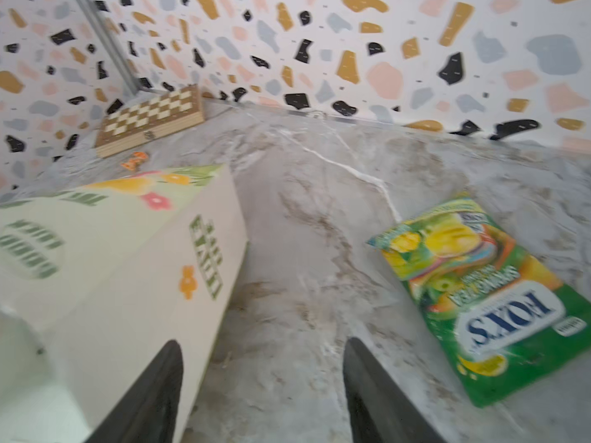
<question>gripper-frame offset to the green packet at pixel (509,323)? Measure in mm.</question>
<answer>Right: 211 mm, down: 112 mm, forward: 108 mm</answer>
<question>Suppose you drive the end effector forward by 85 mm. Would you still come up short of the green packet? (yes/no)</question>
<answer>Yes</answer>
